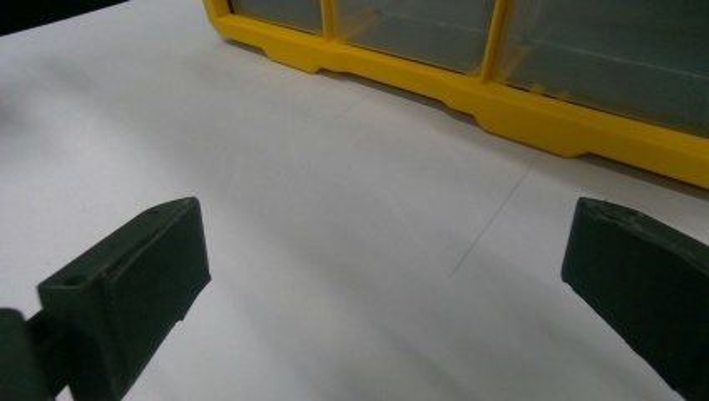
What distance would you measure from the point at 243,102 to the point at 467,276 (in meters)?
0.196

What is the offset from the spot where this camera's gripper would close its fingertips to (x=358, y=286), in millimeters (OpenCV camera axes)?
(-7, 30, 40)

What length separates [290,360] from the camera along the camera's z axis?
0.434 ft

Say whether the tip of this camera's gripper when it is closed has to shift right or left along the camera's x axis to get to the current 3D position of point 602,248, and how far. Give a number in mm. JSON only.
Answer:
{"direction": "right", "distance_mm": 44}

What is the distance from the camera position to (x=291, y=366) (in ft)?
0.428

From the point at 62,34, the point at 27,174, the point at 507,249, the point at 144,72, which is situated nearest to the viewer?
the point at 507,249

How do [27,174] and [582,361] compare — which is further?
[27,174]

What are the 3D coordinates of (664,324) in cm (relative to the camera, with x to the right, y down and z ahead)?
(5.7, 2.3, 6.6)

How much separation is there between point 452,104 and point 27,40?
0.417m

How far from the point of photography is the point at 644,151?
0.565 ft

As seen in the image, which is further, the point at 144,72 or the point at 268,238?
the point at 144,72

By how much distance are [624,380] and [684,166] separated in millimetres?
107

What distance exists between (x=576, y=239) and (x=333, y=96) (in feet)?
0.680

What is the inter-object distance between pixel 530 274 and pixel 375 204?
7.7 cm

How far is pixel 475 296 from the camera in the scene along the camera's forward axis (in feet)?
0.479

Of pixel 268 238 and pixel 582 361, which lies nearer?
pixel 582 361

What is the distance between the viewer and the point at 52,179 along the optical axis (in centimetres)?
21.0

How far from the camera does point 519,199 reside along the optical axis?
0.595 ft

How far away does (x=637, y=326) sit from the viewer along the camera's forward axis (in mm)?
71

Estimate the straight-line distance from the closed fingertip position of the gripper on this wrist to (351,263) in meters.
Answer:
0.054

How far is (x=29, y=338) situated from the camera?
1.95 inches

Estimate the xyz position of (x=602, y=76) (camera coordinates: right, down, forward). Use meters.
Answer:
(0.121, -0.061, 0.176)

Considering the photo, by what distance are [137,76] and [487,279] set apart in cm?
30.9

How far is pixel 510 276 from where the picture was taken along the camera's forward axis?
0.152m

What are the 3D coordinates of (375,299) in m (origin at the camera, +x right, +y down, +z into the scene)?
(0.009, 0.041, 0.148)

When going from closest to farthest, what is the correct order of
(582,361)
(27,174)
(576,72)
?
(582,361), (576,72), (27,174)

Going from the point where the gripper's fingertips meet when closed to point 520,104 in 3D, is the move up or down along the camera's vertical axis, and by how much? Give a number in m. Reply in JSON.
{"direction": "up", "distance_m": 0.059}
